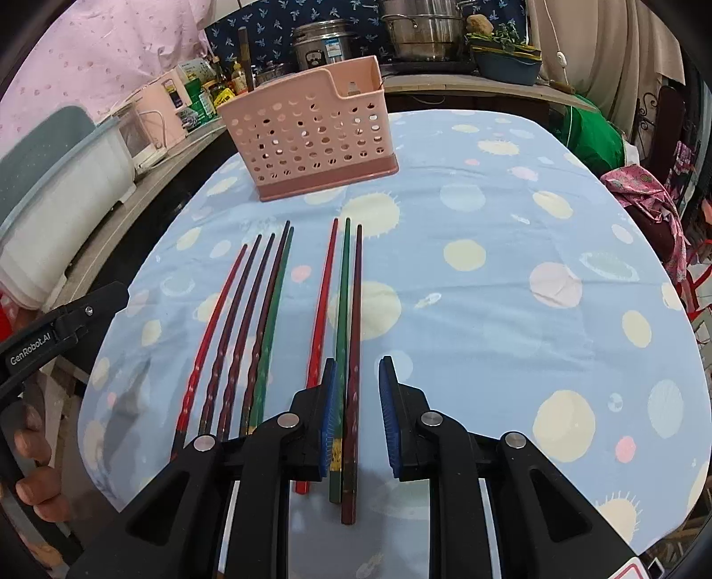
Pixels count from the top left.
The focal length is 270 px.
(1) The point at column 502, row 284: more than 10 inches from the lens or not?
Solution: no
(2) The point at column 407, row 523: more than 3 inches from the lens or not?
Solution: yes
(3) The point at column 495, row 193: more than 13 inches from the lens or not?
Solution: no
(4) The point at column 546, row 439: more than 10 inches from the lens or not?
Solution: no
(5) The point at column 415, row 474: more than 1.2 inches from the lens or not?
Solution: yes
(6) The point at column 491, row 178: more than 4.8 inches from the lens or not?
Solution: yes
